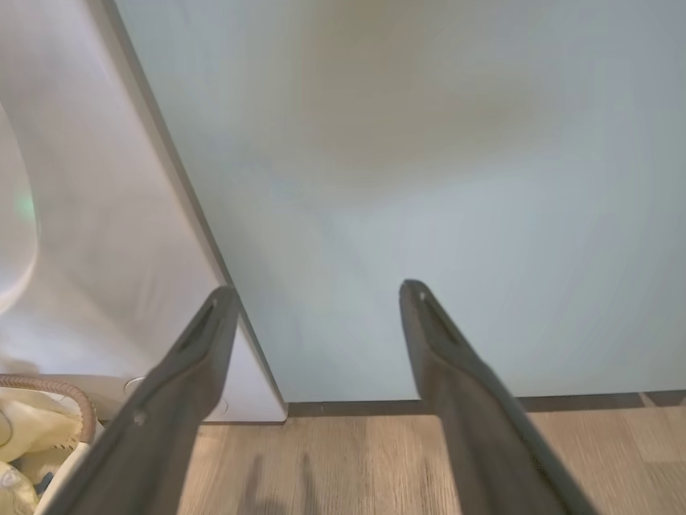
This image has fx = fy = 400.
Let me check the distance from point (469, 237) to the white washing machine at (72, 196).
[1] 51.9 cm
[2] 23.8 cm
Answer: [2]
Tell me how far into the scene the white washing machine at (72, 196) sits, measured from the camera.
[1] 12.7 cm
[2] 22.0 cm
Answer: [2]
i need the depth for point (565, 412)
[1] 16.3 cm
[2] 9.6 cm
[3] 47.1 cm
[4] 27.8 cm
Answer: [3]
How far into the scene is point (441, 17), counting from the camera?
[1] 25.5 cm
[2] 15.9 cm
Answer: [2]
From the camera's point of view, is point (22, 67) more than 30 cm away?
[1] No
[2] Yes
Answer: [1]
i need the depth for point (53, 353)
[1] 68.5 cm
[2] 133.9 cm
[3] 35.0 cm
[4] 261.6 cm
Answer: [3]
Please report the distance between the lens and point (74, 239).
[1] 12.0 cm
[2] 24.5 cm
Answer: [2]
